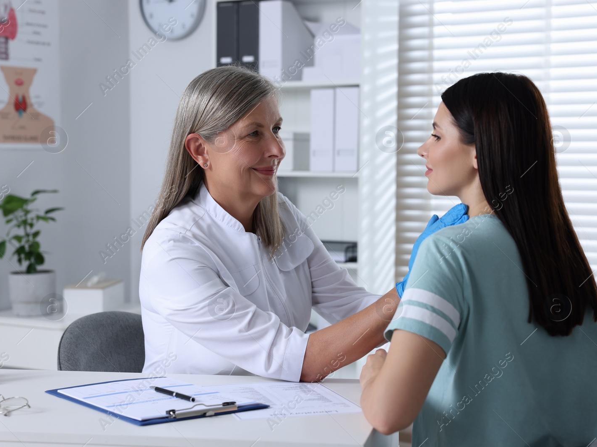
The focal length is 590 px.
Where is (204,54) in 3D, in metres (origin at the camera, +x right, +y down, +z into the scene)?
(-0.50, -0.91, 3.17)

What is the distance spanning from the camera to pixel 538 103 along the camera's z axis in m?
0.99

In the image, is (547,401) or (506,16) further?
(506,16)

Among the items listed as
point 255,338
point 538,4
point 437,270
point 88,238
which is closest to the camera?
point 437,270

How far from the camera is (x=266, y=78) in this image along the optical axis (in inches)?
63.4

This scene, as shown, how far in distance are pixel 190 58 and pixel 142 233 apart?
1008 mm

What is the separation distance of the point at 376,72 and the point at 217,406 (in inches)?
74.3

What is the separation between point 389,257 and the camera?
2.70 meters

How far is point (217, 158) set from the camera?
1.53 meters

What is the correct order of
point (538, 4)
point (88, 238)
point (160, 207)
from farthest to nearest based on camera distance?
1. point (88, 238)
2. point (538, 4)
3. point (160, 207)

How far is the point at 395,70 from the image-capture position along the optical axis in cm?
266

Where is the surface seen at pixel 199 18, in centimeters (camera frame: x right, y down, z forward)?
(-53, -110, 315)

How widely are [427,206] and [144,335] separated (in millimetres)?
1652

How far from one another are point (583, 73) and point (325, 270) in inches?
62.0

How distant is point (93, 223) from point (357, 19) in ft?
5.63

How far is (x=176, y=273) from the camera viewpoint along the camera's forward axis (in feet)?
4.32

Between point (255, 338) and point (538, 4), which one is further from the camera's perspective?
point (538, 4)

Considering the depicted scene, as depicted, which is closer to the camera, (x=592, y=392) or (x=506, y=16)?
(x=592, y=392)

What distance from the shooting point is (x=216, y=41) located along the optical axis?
2.70 metres

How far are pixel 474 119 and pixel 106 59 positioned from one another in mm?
2648

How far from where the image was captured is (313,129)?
8.60ft

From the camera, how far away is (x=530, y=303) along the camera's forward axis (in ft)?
3.05

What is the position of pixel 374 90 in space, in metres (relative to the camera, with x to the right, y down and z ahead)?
(0.33, -0.58, 2.56)
